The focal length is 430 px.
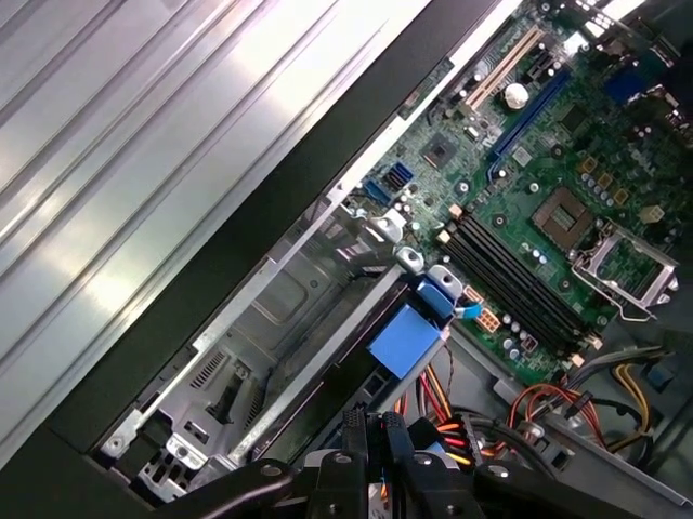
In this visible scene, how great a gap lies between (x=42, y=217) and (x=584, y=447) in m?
0.411

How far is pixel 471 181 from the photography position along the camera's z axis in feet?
1.085

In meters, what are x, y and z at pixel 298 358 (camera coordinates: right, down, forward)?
(-0.030, 0.058, 0.265)

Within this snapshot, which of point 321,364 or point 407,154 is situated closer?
point 321,364

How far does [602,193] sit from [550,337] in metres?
0.122

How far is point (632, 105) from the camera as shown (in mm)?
343

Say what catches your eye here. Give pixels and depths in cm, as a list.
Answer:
- blue carrier [410, 338]: 18.1 cm

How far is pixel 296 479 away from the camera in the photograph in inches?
4.08

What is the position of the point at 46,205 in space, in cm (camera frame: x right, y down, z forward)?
(-22.2, -4.4, 31.3)

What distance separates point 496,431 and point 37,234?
35.8cm

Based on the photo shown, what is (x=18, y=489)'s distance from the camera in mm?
148

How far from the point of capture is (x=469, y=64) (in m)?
0.323

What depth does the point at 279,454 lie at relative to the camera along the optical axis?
178mm

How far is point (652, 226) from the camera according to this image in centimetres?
34.6

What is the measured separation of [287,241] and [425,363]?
83 mm

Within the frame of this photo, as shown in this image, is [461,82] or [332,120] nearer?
[332,120]

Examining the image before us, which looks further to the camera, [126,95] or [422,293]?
[126,95]

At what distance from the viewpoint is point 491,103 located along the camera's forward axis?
0.332 m
